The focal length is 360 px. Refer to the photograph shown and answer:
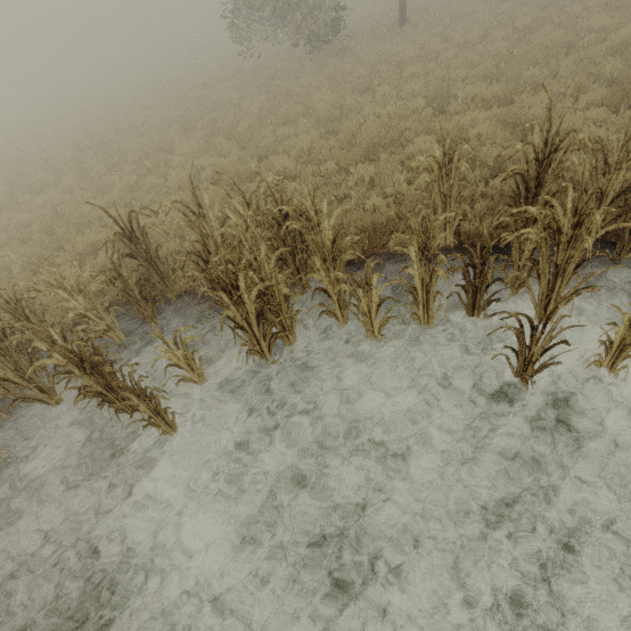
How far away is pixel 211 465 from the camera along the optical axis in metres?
4.27

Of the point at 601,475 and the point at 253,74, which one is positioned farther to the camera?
the point at 253,74

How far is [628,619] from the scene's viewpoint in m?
2.69

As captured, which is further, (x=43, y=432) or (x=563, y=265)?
(x=43, y=432)

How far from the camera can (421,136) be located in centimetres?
819

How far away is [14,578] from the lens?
3.76 meters

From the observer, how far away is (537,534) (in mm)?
3172

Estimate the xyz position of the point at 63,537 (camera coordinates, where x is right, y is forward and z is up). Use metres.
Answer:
(-2.90, 3.98, -2.55)

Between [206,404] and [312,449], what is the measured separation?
1.68 meters

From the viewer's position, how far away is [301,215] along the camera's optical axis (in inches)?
215

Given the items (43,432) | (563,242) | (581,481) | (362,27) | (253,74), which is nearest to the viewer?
(581,481)

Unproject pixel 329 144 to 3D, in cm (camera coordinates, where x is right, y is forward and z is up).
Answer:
(35, 972, 443)

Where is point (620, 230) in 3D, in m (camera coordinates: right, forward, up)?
(4.22, 5.25, 1.16)

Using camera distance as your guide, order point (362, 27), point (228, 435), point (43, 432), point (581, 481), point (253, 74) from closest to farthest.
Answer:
point (581, 481)
point (228, 435)
point (43, 432)
point (253, 74)
point (362, 27)

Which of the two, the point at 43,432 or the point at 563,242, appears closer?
the point at 563,242

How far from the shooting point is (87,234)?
8.79 m

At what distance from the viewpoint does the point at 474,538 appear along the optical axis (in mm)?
3233

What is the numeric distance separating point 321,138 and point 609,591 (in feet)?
34.0

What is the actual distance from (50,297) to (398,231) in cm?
673

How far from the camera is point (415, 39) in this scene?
1634 centimetres

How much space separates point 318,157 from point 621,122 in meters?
5.52

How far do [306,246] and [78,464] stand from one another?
4273 mm

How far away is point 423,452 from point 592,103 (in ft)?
27.0
